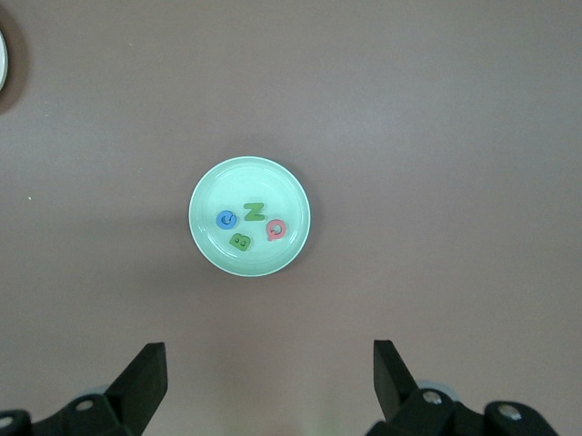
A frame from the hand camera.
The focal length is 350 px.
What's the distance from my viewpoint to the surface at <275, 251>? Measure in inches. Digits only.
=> 23.7
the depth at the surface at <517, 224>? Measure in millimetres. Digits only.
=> 587
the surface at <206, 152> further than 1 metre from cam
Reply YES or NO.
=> NO
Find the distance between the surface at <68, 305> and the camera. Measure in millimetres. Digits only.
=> 631
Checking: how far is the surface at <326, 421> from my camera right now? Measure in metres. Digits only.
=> 0.656
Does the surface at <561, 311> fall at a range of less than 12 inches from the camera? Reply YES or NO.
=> NO
